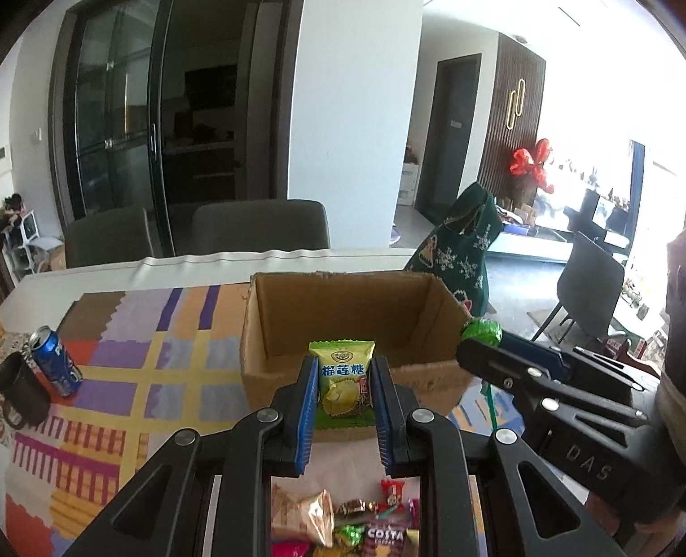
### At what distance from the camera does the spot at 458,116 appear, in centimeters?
~280.0 cm.

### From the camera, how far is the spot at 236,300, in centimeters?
~50.4 cm.

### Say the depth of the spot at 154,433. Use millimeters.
~254 mm.

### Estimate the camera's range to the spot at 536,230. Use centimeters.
~235.1 cm.

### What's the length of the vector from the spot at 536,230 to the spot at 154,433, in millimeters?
~3171 mm.

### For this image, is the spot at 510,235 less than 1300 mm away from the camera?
Nope.

